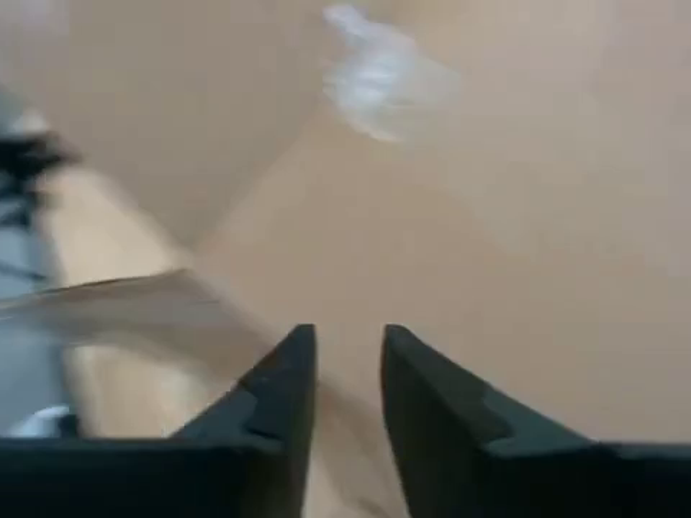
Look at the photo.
<question>Give the depth of point [133, 356] relative to the camera. Use a full sentence.</question>
<answer>The z-distance from the camera to point [133, 356] is 0.470 meters.</answer>
<question>What's the distance from my viewpoint to point [141, 420]? Use a full sentence.</question>
<answer>Point [141, 420] sits 0.438 meters from the camera.</answer>
<question>What's the range from the camera to point [415, 442]? Use a full sentence.</question>
<answer>Point [415, 442] sits 0.085 meters from the camera.</answer>
<question>What's the distance to point [339, 452] from the camera position? Use a full sentence.</question>
<answer>The depth of point [339, 452] is 0.399 meters.</answer>
<question>Point [133, 356] from point [36, 196], distance? Use a full sentence.</question>
<answer>Measured in 3D, the distance from point [133, 356] to point [36, 196] is 0.305 meters.</answer>
<question>What's the range from the camera to point [71, 384]? Use a full sentence.</question>
<answer>From where the picture was taken, point [71, 384] is about 0.466 meters away.</answer>
<question>Which is closer to the camera if you compare point [36, 196] and point [340, 446]? Use a full sentence.</question>
<answer>From the camera's viewpoint, the closer of point [36, 196] and point [340, 446] is point [340, 446].</answer>
<question>Point [340, 446] to point [71, 384], how far? Tell me briefly.</question>
<answer>Straight-line distance, point [340, 446] to point [71, 384]: 0.294 meters.</answer>
